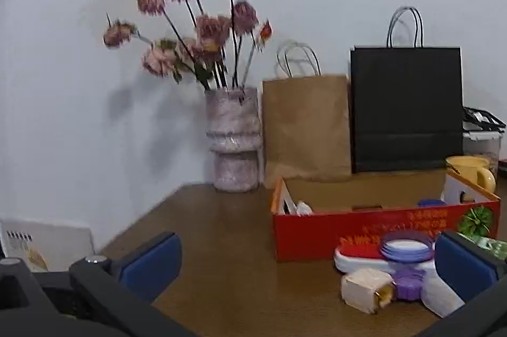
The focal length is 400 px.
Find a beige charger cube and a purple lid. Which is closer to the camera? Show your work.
Beige charger cube: at (366, 290), depth ≈ 39.0 cm
Purple lid: at (406, 249), depth ≈ 45.6 cm
Compare the depths: 39.0 < 45.6
Closer to the camera: beige charger cube
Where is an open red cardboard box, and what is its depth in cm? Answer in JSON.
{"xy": [364, 231], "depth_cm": 52.7}
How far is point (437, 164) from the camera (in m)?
0.891
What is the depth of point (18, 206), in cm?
107.0
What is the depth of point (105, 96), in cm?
101.9
